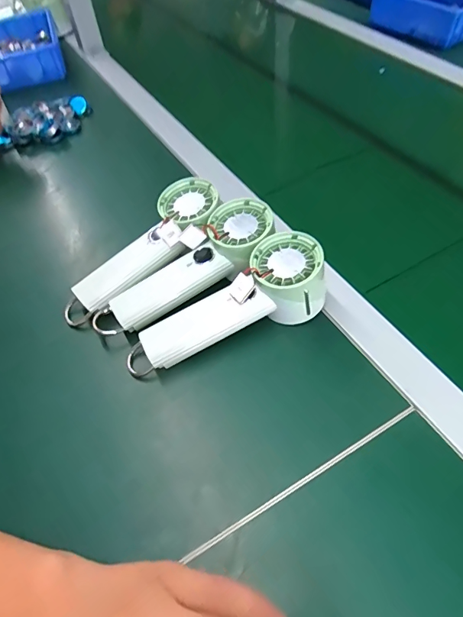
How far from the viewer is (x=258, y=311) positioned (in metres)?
0.374

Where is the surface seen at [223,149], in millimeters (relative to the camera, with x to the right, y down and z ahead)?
(-35, -695, 1861)

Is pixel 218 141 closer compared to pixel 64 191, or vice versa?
pixel 64 191

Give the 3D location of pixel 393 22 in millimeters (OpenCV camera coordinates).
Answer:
(289, -510, 760)

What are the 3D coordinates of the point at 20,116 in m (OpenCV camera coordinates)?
(-0.313, -0.285, 0.633)

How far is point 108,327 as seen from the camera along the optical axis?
1.294 ft

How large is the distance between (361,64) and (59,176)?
68.7cm

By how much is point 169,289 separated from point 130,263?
0.056 metres

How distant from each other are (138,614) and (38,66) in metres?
0.786

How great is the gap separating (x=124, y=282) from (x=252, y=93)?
158.3 centimetres

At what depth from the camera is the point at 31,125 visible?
612mm

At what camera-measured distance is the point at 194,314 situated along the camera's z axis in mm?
379

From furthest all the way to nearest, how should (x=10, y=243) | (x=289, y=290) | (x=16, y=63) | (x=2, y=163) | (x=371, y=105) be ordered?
(x=371, y=105), (x=16, y=63), (x=2, y=163), (x=10, y=243), (x=289, y=290)

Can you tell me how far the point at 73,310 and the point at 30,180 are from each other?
0.273m

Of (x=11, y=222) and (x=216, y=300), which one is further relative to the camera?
(x=11, y=222)

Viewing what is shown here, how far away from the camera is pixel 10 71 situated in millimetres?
683

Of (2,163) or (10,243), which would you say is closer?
(10,243)

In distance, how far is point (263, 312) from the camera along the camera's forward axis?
1.244 ft

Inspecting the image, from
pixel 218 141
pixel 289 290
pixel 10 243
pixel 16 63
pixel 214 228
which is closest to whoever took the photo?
pixel 289 290

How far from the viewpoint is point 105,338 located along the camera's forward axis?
1.337 ft

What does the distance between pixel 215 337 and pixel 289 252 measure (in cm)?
10.0

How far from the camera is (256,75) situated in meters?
1.717

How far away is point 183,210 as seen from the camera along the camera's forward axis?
1.405 feet
